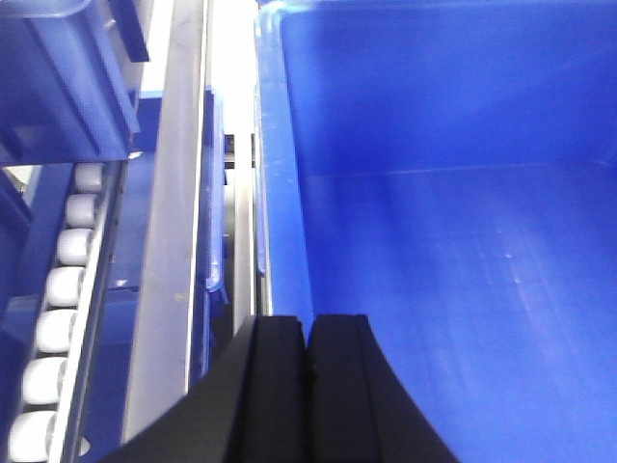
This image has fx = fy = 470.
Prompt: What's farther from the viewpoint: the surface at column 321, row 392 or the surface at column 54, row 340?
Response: The surface at column 54, row 340

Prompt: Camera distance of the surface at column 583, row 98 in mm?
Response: 384mm

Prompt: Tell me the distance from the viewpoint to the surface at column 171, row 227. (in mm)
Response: 363mm

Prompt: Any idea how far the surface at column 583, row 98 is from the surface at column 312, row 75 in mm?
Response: 226mm

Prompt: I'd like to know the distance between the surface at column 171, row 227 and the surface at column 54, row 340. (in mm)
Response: 114mm

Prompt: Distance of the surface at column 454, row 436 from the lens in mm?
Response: 305mm

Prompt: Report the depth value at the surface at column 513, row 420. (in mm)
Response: 312mm

